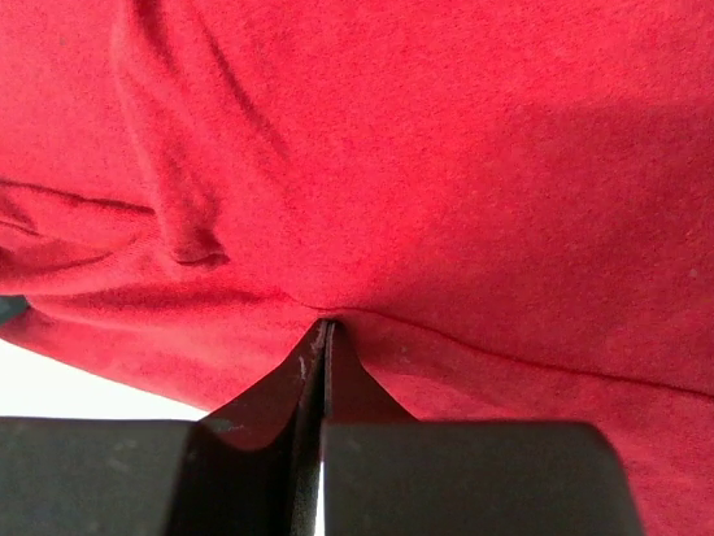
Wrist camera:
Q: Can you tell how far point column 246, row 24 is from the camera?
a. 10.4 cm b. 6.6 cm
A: a
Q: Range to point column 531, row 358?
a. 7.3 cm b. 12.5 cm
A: b
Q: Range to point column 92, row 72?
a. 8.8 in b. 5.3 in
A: b
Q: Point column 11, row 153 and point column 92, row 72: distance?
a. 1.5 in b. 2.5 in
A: b
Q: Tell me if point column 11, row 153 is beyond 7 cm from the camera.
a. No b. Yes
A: b
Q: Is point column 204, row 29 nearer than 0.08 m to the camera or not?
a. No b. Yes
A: a
